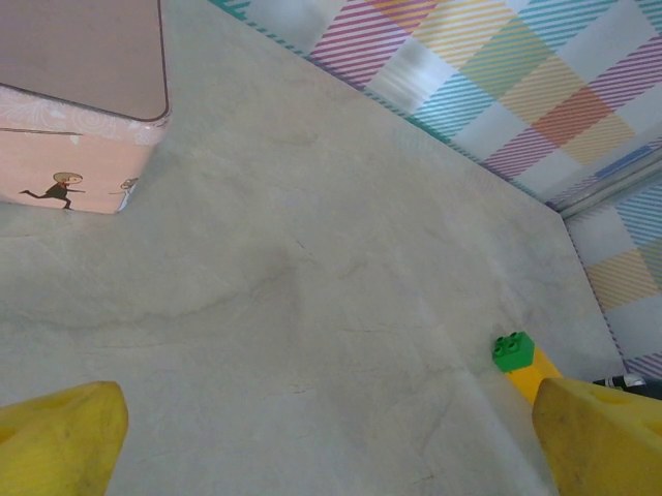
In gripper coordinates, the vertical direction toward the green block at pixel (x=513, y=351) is down.
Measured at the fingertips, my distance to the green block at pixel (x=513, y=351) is 14.4 in.
